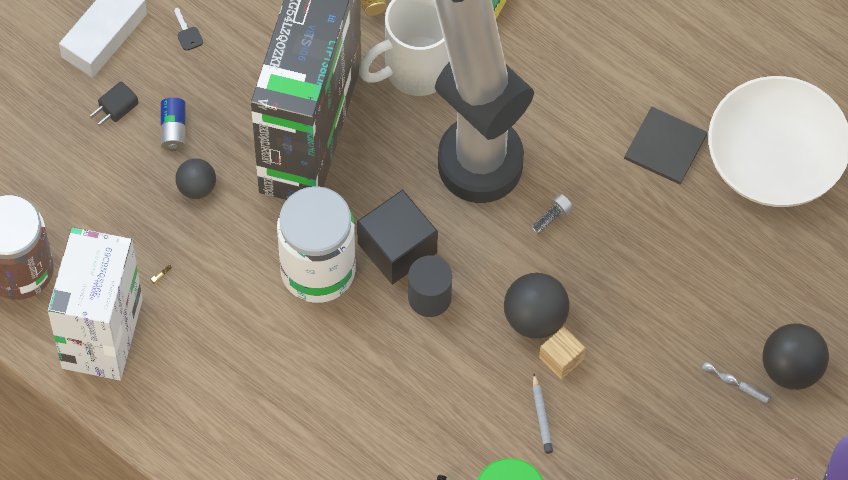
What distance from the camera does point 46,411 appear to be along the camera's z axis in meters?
4.102

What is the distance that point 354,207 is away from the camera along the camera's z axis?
3479 millimetres

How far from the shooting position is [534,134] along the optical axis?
11.530ft

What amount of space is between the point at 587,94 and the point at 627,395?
1.118ft

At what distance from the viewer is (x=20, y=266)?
11.006 ft

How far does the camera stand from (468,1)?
120.05 inches

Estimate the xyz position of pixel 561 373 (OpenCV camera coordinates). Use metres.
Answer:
(0.139, 0.135, 3.389)

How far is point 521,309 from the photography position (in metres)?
3.371

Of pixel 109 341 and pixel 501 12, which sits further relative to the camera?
pixel 501 12

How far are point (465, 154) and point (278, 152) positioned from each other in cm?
19.5

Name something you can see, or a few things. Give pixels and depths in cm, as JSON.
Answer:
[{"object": "tile", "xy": [665, 145], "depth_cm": 350.3}, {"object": "box", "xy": [304, 93], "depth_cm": 329.2}]

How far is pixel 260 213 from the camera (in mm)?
3475

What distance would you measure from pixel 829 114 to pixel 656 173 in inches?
7.49

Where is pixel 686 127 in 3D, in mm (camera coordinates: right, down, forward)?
(274, -118, 3511)

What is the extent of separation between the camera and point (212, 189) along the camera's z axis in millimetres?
3464

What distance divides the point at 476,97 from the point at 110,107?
436 millimetres
